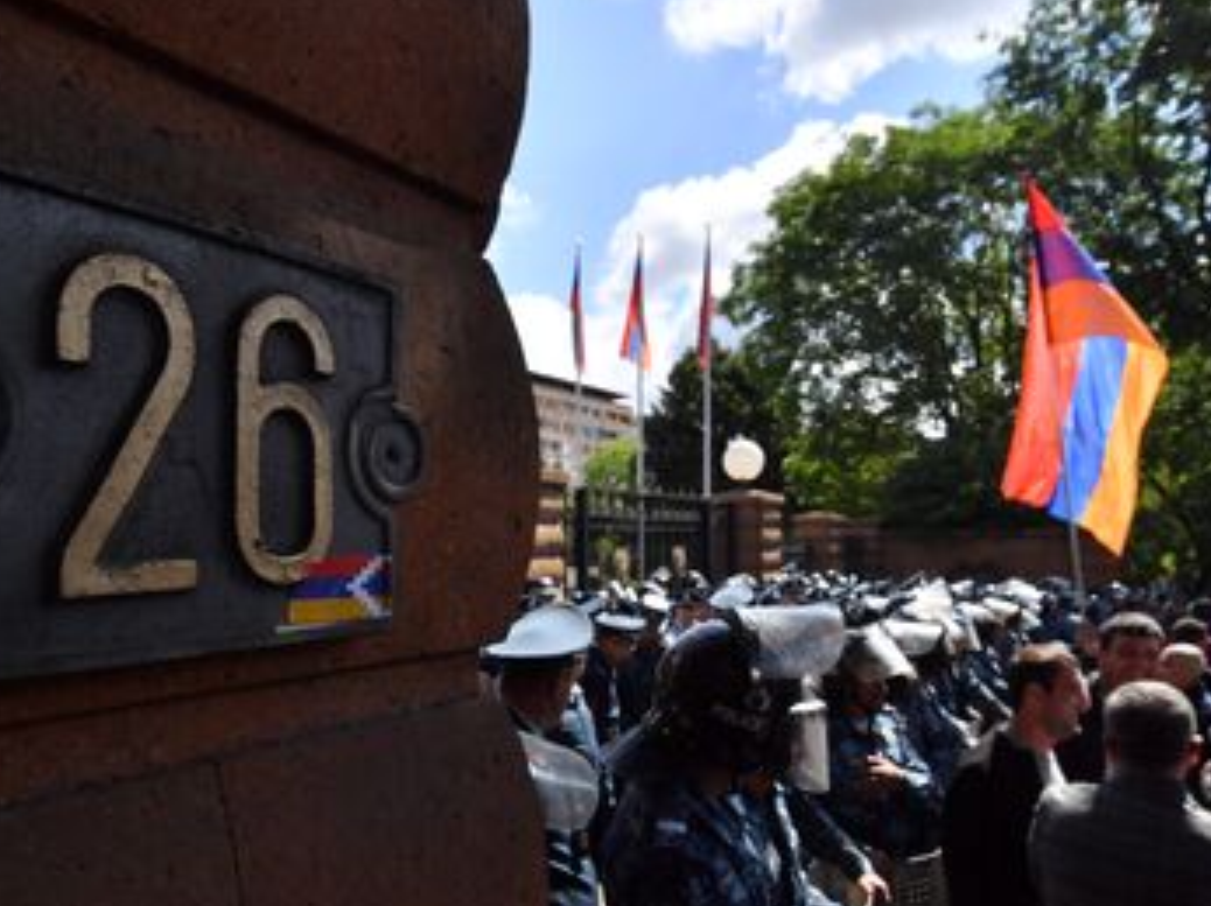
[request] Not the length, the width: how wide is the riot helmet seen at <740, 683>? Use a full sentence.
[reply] The real-world width of the riot helmet seen at <740, 683> is close to 0.30 m.
